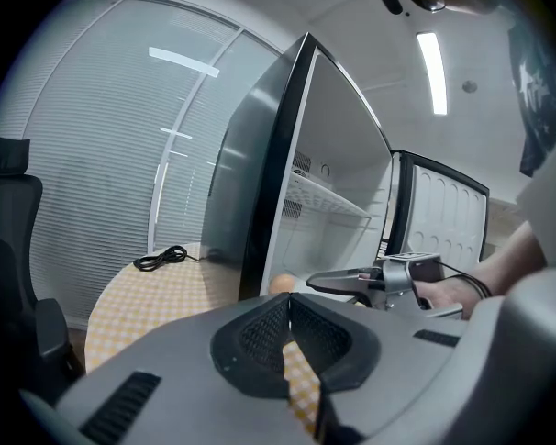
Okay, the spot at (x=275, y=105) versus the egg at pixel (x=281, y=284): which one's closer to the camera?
the spot at (x=275, y=105)
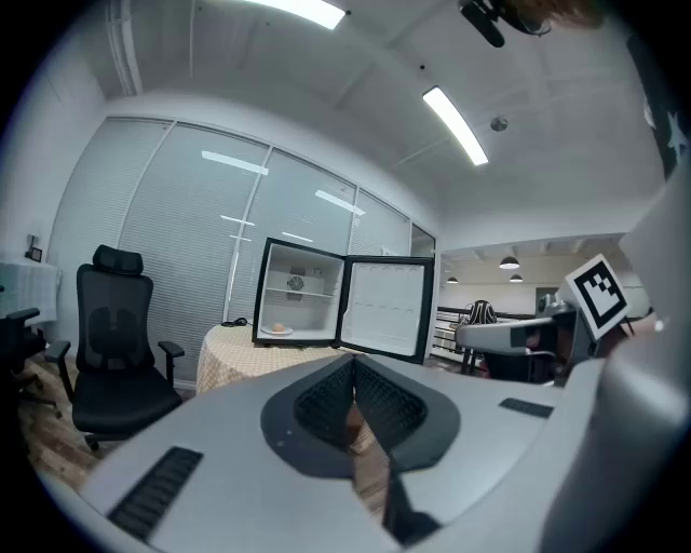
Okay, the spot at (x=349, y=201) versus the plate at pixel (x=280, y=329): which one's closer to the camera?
the plate at pixel (x=280, y=329)
